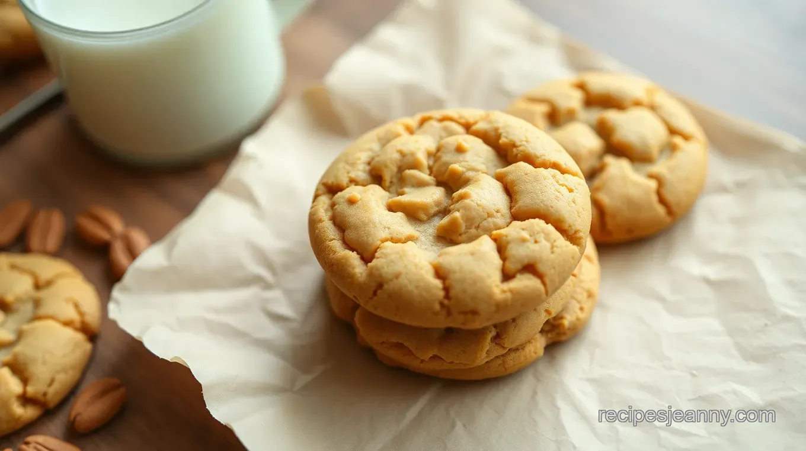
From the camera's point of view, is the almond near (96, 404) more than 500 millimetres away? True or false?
false
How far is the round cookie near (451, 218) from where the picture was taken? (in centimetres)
Roughly 25.3 centimetres from the viewpoint.
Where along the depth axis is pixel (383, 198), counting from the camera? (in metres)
Depth: 0.265 metres.
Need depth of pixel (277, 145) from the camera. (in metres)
I'd say 0.323 metres.
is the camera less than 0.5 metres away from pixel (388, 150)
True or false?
true
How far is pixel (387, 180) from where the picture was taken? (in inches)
It's about 10.6 inches away.
